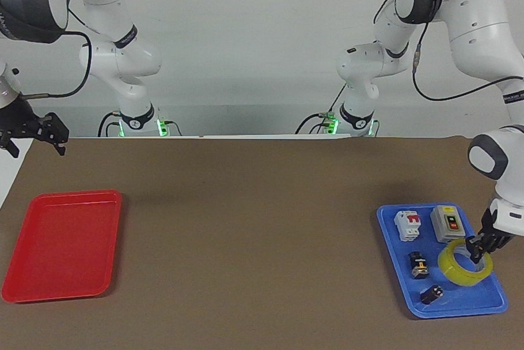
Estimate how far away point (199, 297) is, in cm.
90.4
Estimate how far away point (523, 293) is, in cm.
93.0
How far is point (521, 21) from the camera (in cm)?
158.9
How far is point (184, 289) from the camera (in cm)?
91.8
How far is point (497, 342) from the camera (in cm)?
85.5
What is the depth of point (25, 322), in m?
0.857
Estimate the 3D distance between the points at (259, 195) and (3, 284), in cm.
72.2
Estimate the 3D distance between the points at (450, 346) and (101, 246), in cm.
92.8
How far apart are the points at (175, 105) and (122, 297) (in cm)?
126.3
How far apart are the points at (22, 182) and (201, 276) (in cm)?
66.4
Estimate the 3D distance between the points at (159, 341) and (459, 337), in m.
0.726
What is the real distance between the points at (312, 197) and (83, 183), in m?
0.722
